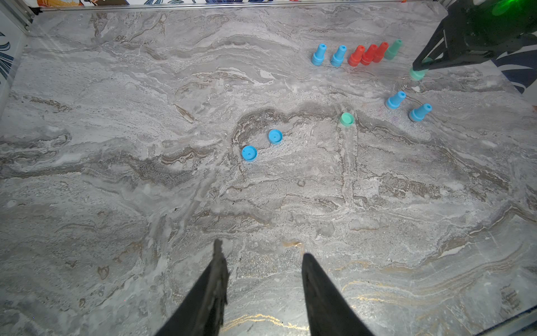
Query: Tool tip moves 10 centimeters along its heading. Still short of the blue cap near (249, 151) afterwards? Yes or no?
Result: yes
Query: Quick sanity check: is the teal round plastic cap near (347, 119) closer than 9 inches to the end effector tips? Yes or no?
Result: no
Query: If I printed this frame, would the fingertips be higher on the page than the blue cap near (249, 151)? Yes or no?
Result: No.
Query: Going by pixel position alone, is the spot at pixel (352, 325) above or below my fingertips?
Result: The spot at pixel (352, 325) appears below the fingertips in the image.
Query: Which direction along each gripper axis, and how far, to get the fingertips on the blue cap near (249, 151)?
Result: The gripper should go 27 millimeters to the left, 50 millimeters down and 237 millimeters forward.
